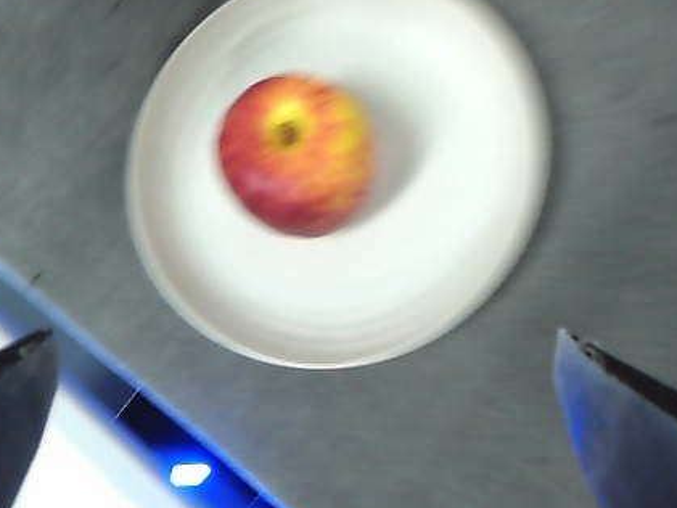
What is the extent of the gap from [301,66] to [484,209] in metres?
0.126

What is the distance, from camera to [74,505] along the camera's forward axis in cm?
36.2

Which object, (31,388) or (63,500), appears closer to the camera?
(31,388)

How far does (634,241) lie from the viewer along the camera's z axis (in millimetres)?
343

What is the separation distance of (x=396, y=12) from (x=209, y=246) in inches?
6.07

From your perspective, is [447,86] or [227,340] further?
[447,86]

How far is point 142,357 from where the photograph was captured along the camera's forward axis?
0.371 m

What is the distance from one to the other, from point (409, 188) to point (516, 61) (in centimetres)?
8.0

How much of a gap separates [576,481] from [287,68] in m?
0.247

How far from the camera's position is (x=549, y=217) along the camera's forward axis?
35.1cm

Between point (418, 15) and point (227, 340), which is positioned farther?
point (418, 15)

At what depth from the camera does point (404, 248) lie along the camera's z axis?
1.161 ft

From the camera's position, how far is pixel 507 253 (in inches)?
12.97

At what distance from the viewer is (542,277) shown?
348 millimetres

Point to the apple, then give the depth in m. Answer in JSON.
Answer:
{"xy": [296, 153], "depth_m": 0.299}

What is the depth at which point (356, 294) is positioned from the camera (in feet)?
1.152

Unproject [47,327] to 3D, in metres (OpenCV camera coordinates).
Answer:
(-0.154, 0.039, 0.385)

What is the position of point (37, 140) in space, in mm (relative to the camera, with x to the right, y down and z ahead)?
(-168, -64, 401)
